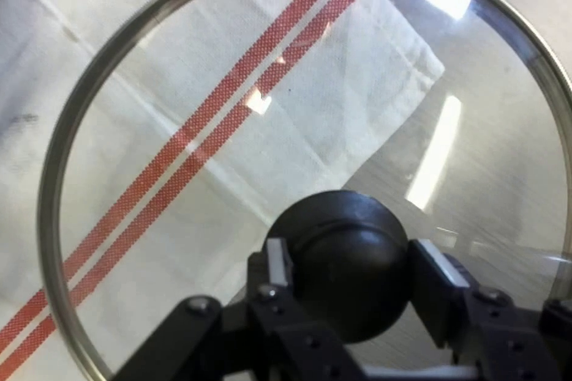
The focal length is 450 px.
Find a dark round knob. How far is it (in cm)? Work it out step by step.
Position in the image: (343, 234)
Edges: (317, 194), (382, 331)
Size in the image = √((382 − 317)² + (331 − 194)²) = 152 px
Actual size ≈ 5.5 cm
Distance from the camera = focal length × actual size / size in the image = 450 × 5.5 / 152 = 16.3 cm
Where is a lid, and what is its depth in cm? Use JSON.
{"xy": [253, 103], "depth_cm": 25.8}
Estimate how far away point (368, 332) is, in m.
0.16
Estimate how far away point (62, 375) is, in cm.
29.4
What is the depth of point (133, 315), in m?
0.29
